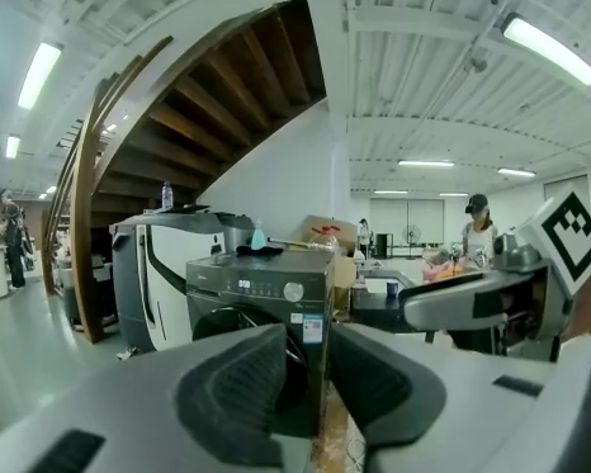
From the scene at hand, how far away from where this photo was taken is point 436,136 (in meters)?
2.59

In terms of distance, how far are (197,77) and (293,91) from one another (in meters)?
1.01

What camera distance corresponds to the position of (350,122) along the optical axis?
2.48m

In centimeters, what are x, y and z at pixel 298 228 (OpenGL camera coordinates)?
(3.4, 8.3, -207.3)

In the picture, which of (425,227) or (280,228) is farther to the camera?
(425,227)

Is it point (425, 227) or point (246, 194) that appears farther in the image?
point (425, 227)

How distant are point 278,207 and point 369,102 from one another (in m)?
1.83

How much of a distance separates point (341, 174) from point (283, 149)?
0.86 meters

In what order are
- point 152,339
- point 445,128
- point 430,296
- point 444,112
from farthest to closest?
point 445,128, point 444,112, point 152,339, point 430,296

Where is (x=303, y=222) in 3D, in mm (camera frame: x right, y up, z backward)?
(89, 151, -2059)

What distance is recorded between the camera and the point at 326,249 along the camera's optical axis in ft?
4.55

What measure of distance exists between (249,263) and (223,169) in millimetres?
1796

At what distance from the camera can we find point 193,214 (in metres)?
1.07

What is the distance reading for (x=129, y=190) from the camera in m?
1.52

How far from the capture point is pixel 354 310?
973 mm

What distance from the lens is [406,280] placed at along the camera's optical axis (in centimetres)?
142.6

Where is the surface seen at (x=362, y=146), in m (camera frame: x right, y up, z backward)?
(1.319, 1.808, -3.467)

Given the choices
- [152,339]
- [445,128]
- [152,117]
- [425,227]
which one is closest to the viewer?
[152,339]

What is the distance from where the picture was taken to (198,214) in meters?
1.10

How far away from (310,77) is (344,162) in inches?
47.56

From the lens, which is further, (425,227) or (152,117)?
(425,227)

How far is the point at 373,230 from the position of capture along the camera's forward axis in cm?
575.6

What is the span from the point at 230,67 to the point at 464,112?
116.00 inches
